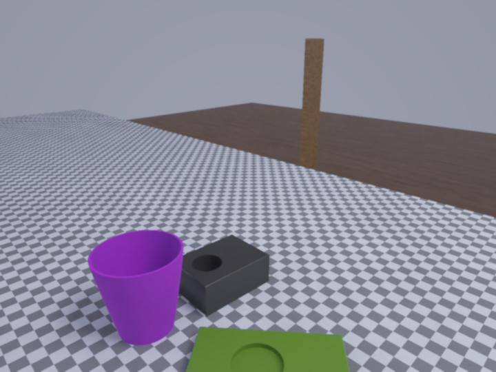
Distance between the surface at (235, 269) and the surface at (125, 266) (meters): 0.083
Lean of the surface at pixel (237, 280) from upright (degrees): 0
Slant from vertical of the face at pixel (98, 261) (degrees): 9
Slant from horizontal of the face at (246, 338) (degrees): 0
